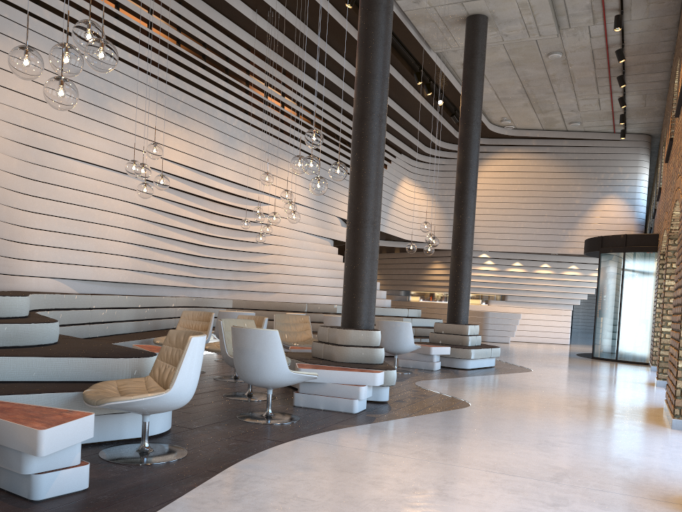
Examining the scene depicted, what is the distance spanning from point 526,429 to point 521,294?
1465 centimetres

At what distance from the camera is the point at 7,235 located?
6.44 m

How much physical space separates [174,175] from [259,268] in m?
2.91

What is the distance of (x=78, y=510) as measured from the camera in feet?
8.83

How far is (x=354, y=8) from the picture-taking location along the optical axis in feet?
36.3

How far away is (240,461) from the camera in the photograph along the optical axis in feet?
12.0

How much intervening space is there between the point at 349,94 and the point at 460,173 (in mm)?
3887

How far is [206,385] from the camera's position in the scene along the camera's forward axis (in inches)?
263

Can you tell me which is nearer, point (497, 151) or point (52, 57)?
point (52, 57)

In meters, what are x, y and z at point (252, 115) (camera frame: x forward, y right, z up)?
(11.09, -1.55, 2.44)

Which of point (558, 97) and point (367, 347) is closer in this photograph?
point (367, 347)

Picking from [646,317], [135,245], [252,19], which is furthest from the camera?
[646,317]

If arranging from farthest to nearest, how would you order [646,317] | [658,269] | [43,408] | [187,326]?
[646,317], [658,269], [187,326], [43,408]

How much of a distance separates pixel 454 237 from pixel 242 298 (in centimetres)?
404

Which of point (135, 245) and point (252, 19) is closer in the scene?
point (135, 245)

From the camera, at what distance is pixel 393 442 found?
14.4 ft

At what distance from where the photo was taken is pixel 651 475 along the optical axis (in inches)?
153

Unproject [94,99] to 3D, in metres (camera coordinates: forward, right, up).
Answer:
(7.82, -3.04, 1.91)

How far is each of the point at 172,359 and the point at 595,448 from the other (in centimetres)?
321

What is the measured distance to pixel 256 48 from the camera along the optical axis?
1101cm

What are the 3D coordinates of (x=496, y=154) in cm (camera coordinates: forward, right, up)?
(1857, 456, 293)

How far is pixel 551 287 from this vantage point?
19.2m

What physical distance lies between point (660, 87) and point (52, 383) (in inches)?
570
